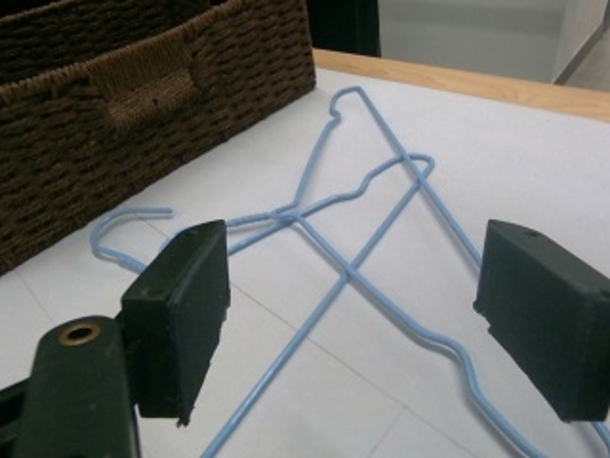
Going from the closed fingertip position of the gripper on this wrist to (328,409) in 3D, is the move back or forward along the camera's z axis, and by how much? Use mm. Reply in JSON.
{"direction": "forward", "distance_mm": 84}

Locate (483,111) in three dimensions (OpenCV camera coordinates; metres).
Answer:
(0.164, -0.108, 0.375)

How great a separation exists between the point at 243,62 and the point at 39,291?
0.26 meters

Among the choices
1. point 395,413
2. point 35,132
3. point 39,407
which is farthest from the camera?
point 35,132

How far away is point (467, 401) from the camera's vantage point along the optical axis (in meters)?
0.19

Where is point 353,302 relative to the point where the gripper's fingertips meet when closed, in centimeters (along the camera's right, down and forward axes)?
(1.6, 3.6, 12.8)

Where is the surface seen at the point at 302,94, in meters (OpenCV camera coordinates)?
(-0.003, -0.148, 0.457)

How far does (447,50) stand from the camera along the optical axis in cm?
170.8

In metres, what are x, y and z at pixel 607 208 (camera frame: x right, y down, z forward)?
(0.195, -0.013, 0.260)

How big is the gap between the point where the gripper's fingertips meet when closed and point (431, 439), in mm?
116

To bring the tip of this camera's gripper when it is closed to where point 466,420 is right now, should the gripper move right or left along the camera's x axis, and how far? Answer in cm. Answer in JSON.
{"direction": "right", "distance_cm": 5.9}

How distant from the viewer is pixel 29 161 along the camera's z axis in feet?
0.98

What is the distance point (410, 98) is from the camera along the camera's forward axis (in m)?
0.42

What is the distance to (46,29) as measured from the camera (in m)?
0.48

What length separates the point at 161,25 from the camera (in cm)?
57.2

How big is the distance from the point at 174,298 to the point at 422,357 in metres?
0.17

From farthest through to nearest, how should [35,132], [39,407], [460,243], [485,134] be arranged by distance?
[485,134] > [35,132] > [460,243] > [39,407]

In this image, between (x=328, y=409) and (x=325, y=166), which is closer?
(x=328, y=409)

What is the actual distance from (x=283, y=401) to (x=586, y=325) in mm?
164

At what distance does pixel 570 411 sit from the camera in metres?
0.07

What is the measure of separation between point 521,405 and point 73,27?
0.59m

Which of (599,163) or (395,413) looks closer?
(395,413)

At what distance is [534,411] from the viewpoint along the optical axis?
0.18m

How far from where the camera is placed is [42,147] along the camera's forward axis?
11.86 inches

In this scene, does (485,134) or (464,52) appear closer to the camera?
(485,134)

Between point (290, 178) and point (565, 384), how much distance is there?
0.29 m

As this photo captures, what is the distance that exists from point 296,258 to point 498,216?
13.8cm
